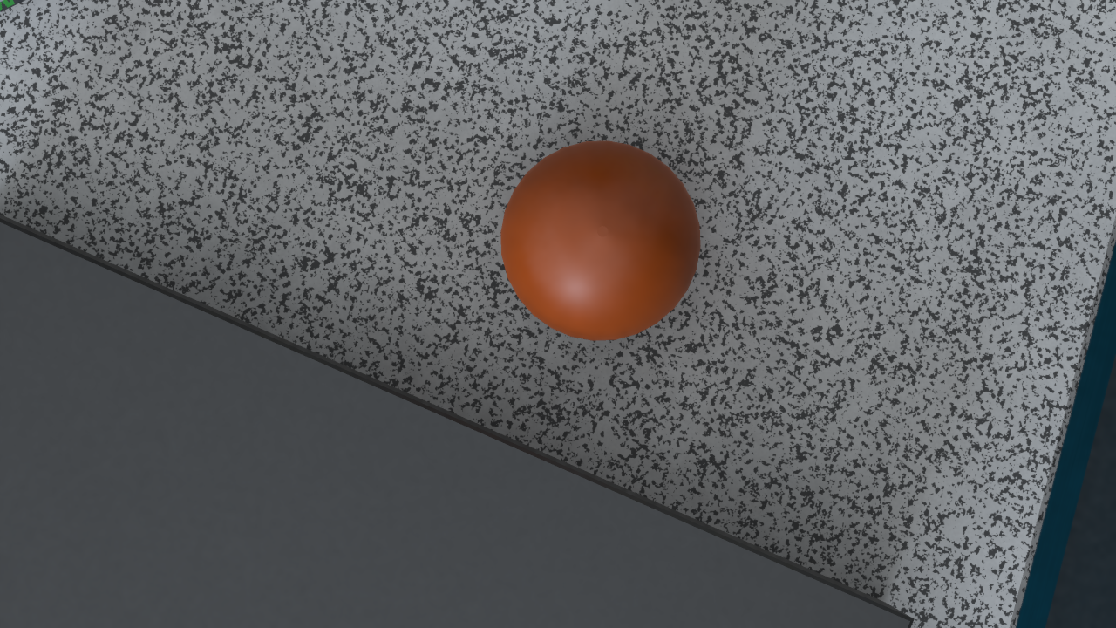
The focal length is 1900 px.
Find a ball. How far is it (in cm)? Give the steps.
Pixel: (600, 240)
Edges: (553, 152), (647, 328)
Apparent size = √((647 - 553)² + (328 - 152)²) = 200 px
Physical size ≈ 4.4 cm
Depth = focal length × physical size / apparent size = 1900 × 4.4 / 200 = 41.8 cm
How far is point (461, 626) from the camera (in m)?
0.414
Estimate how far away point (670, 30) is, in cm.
46.0
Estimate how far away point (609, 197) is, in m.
0.413
